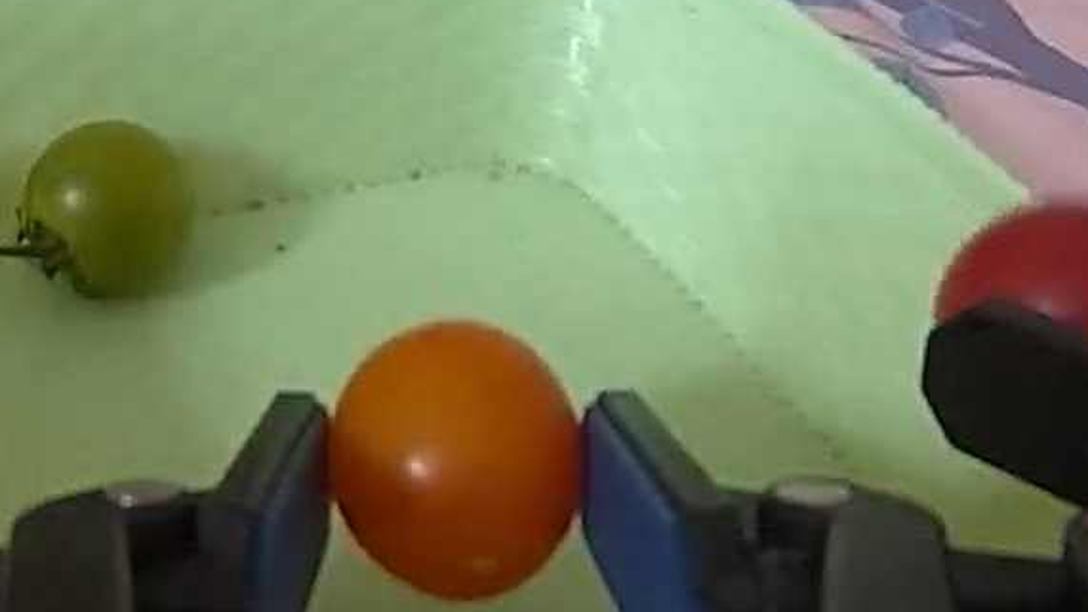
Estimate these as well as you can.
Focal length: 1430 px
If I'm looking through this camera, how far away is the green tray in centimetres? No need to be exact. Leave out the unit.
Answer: 26
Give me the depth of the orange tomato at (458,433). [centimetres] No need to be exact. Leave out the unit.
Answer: 13
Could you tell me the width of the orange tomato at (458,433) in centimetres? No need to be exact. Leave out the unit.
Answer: 3
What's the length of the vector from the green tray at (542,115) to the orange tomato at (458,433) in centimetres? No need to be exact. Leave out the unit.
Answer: 13
